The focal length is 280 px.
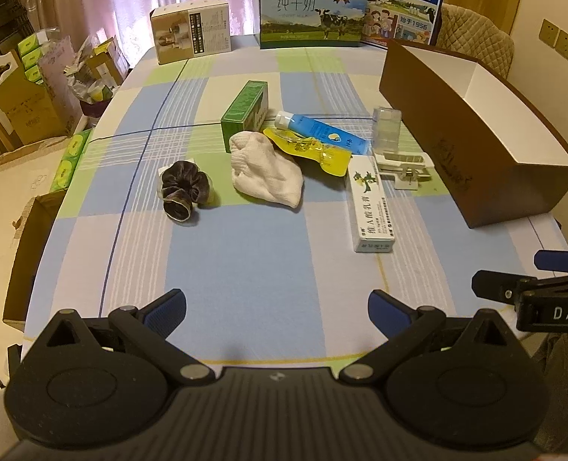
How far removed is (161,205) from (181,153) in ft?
0.307

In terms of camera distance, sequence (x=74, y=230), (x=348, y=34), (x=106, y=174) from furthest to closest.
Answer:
(x=348, y=34) → (x=106, y=174) → (x=74, y=230)

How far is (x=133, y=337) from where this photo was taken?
2.77 inches

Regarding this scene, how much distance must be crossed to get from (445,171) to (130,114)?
516mm

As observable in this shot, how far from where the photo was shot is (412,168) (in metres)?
0.315

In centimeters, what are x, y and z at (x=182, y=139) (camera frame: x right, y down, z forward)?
(-14.8, -13.3, 37.4)

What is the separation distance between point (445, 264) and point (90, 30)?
1.859 metres

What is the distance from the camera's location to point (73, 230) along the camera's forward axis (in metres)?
0.279

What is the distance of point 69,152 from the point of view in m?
0.618

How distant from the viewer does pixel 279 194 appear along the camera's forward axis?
0.291 m

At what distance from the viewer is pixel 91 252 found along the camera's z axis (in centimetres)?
26.4

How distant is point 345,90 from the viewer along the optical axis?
0.463 meters

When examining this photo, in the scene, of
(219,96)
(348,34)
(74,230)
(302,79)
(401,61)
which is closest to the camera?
(74,230)

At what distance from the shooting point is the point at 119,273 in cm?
25.3

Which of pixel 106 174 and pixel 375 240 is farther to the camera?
pixel 106 174

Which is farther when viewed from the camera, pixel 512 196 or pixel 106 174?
pixel 106 174

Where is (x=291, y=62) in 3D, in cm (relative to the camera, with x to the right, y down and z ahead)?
(1.7, -35.9, 52.3)

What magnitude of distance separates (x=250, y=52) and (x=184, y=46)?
0.516 feet

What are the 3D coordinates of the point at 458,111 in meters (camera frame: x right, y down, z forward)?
(0.218, -0.147, 0.276)

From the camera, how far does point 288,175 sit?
30.3 cm

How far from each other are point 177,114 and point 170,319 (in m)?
0.394

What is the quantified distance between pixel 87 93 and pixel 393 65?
1.075 meters

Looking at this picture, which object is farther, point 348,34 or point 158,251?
point 348,34
